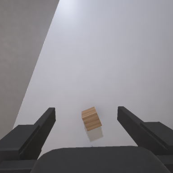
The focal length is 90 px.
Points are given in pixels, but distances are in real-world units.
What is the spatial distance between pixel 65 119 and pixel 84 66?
177 millimetres

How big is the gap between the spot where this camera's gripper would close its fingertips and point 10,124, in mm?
1242

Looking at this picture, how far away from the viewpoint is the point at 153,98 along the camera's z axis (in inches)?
11.06

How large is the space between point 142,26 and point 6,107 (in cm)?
129.6

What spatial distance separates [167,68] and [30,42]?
1.070 m

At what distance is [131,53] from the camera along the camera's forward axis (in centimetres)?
25.8

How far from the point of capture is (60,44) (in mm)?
241

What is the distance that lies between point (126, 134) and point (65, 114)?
0.211m

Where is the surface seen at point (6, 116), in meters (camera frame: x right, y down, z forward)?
(-0.900, 0.334, 0.928)

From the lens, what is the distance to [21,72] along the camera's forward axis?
879mm

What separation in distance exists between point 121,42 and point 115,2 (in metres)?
0.104

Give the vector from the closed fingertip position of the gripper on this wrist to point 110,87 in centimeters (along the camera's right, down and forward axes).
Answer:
(7.1, -4.1, 12.7)

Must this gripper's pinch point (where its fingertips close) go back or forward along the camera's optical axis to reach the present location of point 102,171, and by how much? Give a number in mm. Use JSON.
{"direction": "back", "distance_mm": 102}

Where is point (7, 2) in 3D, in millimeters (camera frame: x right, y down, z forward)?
(-752, -805, 788)

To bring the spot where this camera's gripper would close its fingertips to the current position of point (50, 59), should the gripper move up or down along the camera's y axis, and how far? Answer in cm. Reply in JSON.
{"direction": "up", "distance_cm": 12.1}

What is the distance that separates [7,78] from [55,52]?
3.224ft

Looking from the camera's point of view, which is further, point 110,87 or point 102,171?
point 110,87

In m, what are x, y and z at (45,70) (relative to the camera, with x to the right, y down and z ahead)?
(-0.122, -0.047, 0.248)

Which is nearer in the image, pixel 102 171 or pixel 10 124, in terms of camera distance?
pixel 102 171

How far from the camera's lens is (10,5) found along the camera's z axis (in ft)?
2.601

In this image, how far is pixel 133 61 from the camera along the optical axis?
0.262m

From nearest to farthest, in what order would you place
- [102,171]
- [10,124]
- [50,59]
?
[102,171] → [50,59] → [10,124]

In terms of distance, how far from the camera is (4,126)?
37.05 inches

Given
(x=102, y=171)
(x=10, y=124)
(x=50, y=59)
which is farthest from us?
(x=10, y=124)

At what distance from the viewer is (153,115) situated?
0.289 m

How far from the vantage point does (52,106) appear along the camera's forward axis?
10.37 inches
